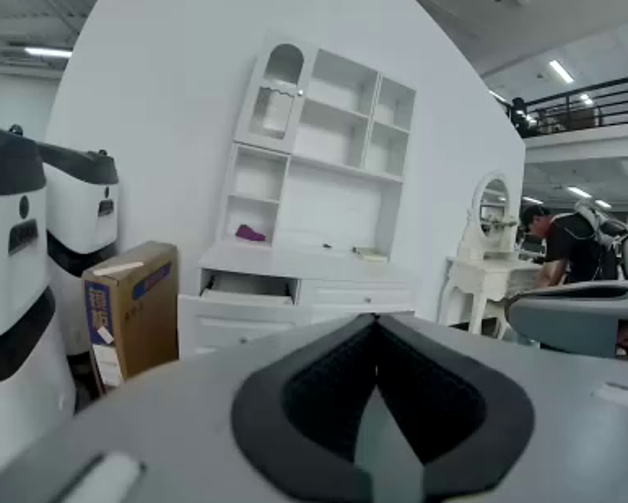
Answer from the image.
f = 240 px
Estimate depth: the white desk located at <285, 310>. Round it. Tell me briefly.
Close to 0.8 m.
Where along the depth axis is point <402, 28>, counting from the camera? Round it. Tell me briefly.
Looks like 1.3 m.
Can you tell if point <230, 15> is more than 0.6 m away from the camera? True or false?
true
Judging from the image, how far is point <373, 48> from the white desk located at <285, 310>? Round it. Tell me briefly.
About 1.8 m.
